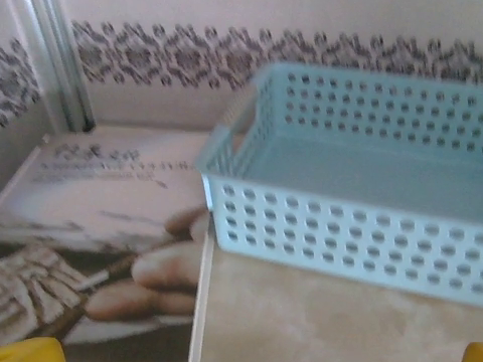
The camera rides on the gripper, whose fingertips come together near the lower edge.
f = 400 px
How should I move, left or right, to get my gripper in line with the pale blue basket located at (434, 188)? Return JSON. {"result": "right"}
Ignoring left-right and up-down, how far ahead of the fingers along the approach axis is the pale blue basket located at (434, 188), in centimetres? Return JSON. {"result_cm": 28.5}
